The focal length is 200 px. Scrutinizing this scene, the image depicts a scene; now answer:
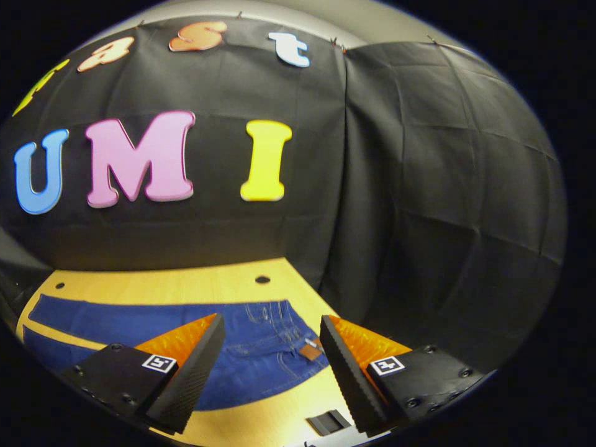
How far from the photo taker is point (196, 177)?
1.645ft

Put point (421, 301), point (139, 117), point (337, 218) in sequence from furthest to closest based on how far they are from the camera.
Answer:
point (337, 218) → point (421, 301) → point (139, 117)

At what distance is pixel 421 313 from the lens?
0.62 meters

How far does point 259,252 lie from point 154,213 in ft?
1.39

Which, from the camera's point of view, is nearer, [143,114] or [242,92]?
[143,114]

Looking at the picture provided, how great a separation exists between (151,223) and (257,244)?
39.4 centimetres

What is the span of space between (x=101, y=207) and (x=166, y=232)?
9.44 inches

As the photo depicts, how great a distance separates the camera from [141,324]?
1.066 ft

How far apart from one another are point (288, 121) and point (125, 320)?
33.63 inches

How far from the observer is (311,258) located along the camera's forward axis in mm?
907

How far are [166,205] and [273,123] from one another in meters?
0.44

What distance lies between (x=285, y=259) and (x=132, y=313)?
64.4 cm

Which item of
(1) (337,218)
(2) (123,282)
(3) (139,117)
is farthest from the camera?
(1) (337,218)

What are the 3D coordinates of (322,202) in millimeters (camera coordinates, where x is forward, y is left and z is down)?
(798, -101, -95)

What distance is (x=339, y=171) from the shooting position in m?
0.79

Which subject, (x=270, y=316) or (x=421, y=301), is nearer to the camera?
(x=270, y=316)

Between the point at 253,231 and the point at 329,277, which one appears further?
the point at 329,277

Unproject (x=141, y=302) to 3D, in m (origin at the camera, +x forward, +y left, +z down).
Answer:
(0.405, 0.452, 0.267)

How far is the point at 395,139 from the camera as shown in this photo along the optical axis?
2.189 ft

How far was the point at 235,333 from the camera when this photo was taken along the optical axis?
39.0cm

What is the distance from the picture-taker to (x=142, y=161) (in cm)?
38.6

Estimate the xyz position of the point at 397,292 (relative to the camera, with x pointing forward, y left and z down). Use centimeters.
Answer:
(72.3, -43.2, 32.0)

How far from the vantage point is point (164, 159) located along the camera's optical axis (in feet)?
1.39
